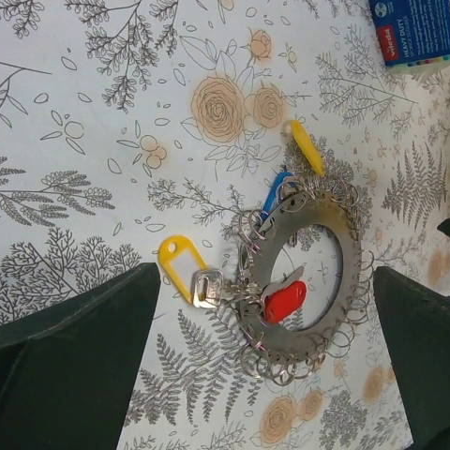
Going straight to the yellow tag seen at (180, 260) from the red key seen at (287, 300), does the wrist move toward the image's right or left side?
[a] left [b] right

[a]

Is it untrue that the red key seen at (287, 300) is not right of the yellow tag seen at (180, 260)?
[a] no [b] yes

[b]

